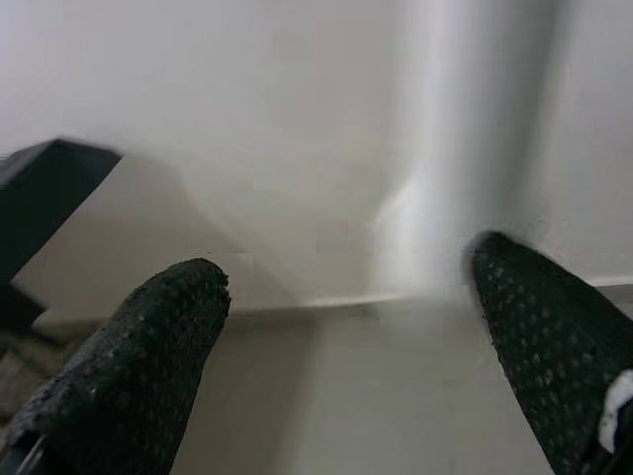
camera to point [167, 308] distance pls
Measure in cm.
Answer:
~7.4 cm.
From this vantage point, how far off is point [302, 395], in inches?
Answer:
~35.3 in.
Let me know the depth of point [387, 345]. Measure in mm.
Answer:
~902 mm.
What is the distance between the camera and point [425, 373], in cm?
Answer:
~83.8 cm.
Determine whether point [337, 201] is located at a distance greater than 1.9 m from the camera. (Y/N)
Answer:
N.
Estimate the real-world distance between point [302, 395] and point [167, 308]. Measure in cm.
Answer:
~88.6 cm.
